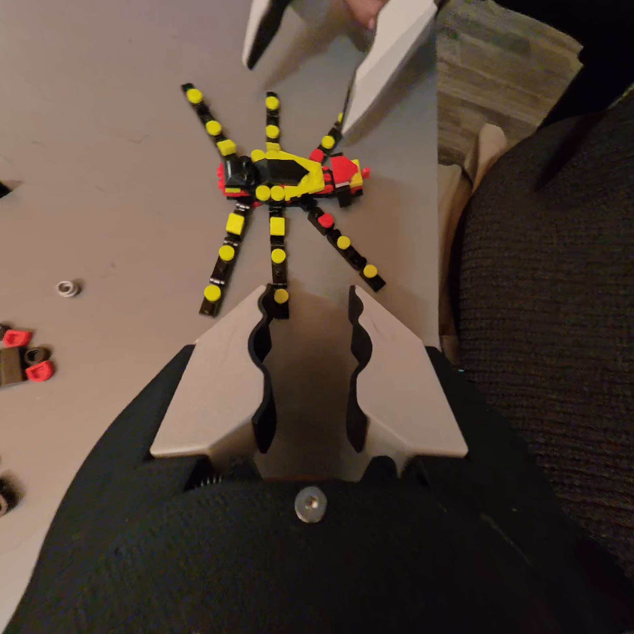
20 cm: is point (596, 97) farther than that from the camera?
yes

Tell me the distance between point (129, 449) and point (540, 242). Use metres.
approximately 0.217 m

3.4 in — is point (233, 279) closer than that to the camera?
no

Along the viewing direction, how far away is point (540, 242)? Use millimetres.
approximately 164 mm

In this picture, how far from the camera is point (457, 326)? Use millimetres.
approximately 190 mm

